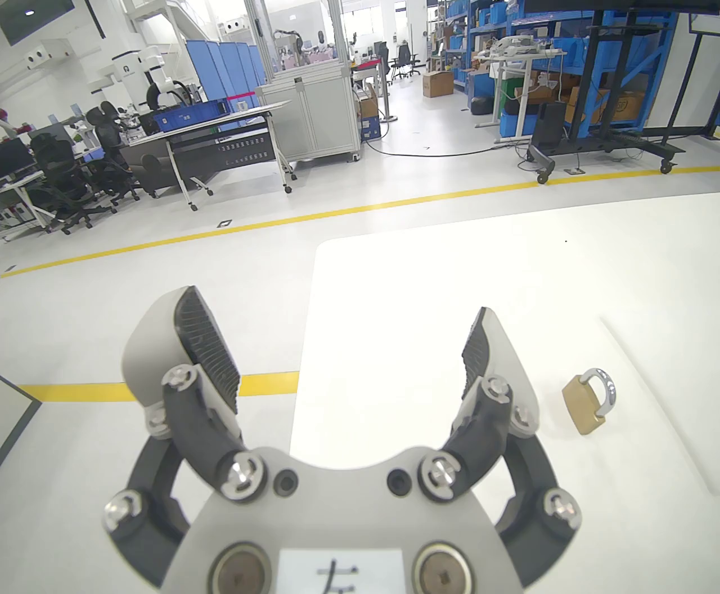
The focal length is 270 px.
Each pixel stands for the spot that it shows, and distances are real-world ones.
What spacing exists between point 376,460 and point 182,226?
2882mm

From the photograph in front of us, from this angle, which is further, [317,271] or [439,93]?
[439,93]

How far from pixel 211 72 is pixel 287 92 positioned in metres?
2.993

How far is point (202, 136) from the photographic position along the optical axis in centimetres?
250.3

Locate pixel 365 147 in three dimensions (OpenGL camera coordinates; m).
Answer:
(0.181, 1.804, -3.195)

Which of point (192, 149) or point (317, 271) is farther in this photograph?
point (192, 149)

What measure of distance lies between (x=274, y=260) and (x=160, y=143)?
2.254 metres

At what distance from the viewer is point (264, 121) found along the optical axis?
8.193 feet

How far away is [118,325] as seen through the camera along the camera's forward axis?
161.8 cm

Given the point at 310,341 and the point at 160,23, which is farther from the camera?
the point at 160,23

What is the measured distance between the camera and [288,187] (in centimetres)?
258.7

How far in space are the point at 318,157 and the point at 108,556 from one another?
332.4cm

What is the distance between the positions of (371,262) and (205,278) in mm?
1689

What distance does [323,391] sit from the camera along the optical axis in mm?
310

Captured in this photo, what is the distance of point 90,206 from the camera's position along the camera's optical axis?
3.532m

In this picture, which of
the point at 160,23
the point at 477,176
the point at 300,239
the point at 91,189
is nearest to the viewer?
the point at 300,239

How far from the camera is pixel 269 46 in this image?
7.881 feet

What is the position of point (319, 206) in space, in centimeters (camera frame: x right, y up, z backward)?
(-26.3, 77.3, -227.8)

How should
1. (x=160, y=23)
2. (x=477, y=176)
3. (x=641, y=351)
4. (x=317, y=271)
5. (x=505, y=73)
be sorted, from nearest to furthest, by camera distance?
(x=641, y=351)
(x=317, y=271)
(x=477, y=176)
(x=505, y=73)
(x=160, y=23)

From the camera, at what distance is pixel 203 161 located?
2.649 m

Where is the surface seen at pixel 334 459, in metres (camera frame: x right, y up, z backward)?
(-0.016, -0.158, -0.259)

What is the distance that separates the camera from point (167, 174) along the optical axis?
301.5 cm

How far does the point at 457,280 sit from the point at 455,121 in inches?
155.18
